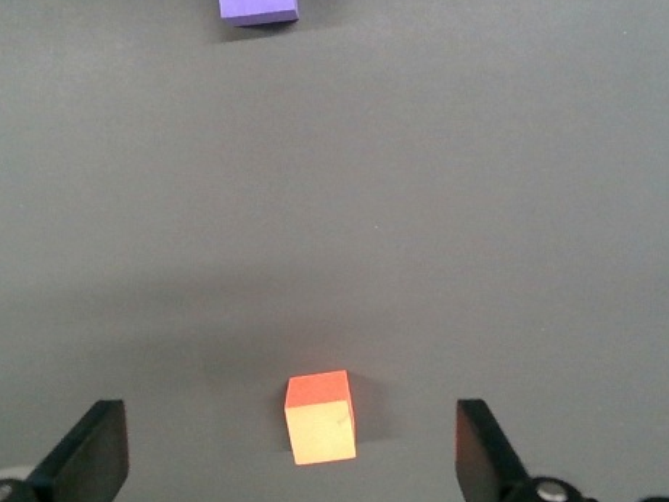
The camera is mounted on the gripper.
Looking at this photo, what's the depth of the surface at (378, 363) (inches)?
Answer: 23.0 in
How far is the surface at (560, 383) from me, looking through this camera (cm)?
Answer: 59.1 cm
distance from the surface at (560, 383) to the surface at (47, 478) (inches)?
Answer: 22.2 in
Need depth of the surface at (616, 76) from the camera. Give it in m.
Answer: 0.513 m
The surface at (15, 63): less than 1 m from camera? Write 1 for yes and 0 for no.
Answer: 1
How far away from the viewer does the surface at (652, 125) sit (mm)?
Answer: 524 mm
